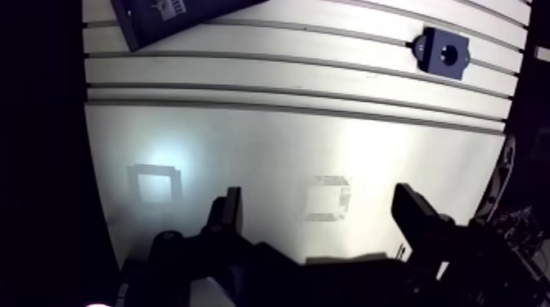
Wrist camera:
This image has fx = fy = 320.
What is the depth value of the tabletop at pixel <270, 155>? About 0.506 m
Depth estimate for point <177, 153>, please. About 0.495 m
Compute the depth of point <164, 112> in camera coordinates. About 0.462 m
